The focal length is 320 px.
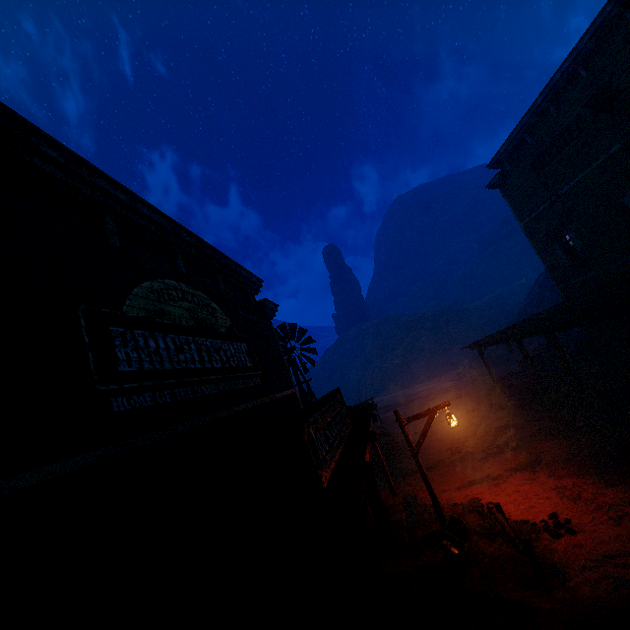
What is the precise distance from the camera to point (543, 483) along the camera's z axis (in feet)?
29.7

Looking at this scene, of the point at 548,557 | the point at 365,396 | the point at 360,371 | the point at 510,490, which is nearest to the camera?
the point at 548,557

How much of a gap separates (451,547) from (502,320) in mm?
51305

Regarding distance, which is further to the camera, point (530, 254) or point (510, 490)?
point (530, 254)

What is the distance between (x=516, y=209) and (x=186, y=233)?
60.4ft

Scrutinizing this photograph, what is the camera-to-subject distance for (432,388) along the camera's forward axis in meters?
35.2

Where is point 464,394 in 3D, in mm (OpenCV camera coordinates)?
(11999, 6376, 25344)

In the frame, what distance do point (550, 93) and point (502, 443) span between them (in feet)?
48.7

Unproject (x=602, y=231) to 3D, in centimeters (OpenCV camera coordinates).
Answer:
(1243, -359, 1359)

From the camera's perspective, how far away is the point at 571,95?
12.8m

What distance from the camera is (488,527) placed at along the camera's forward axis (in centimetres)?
780

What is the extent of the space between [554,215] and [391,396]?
103 feet

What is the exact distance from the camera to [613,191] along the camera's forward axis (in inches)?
496

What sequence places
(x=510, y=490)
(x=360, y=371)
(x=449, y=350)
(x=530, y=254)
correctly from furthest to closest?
1. (x=530, y=254)
2. (x=360, y=371)
3. (x=449, y=350)
4. (x=510, y=490)

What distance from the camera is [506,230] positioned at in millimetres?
75062

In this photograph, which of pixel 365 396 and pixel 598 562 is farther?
pixel 365 396

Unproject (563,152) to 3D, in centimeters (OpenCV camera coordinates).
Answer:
(1102, -722, 1396)

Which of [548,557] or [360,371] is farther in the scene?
[360,371]

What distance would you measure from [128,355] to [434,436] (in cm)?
1720

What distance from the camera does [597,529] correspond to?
667 cm

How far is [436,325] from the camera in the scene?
52.8 metres

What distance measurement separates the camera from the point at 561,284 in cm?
1672

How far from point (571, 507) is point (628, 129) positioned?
42.6ft
